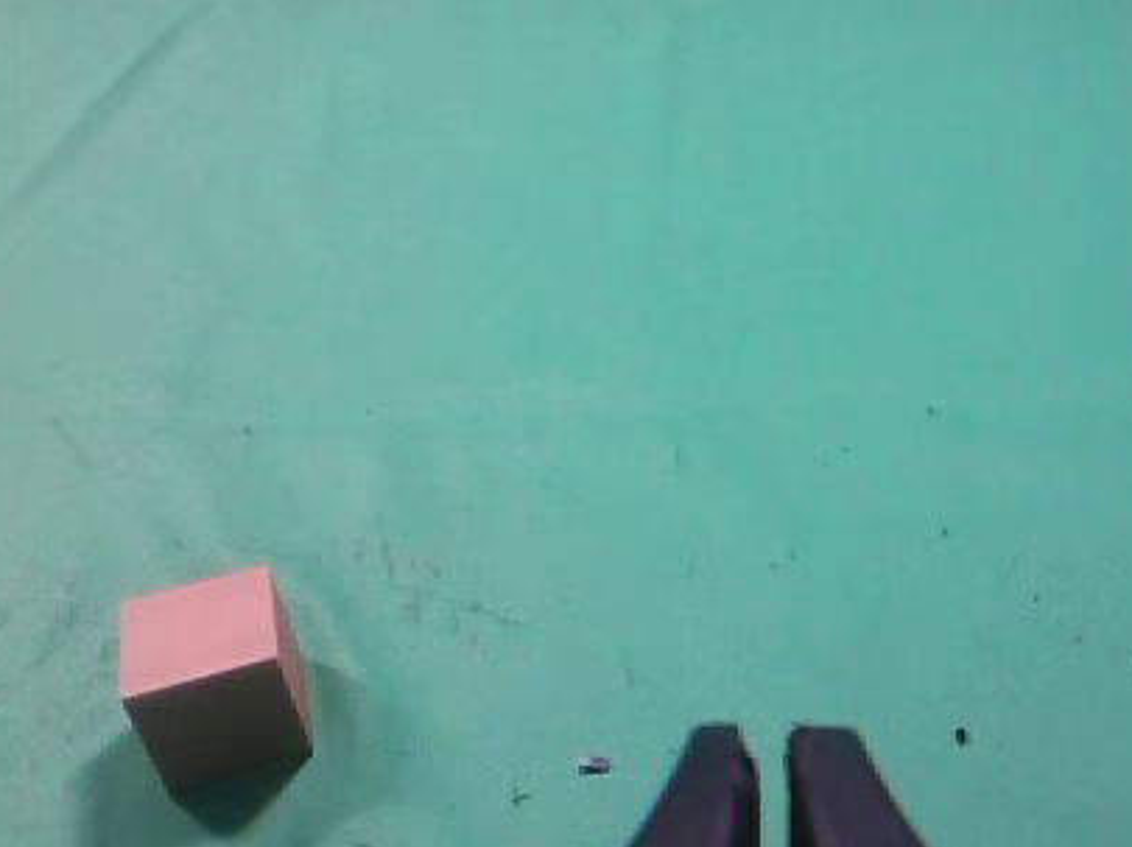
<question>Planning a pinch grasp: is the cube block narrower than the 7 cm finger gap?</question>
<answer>Yes</answer>
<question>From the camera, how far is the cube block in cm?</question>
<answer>27.4</answer>
